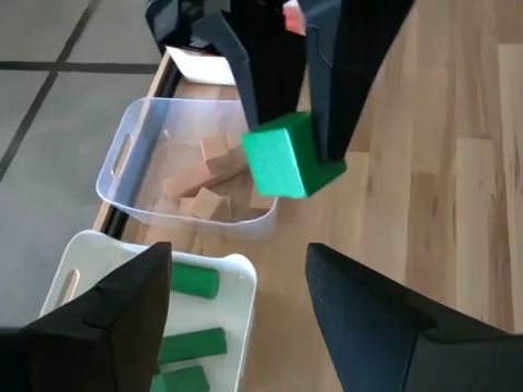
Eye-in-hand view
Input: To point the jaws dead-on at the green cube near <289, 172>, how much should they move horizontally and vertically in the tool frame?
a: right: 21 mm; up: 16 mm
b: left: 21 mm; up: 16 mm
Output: a
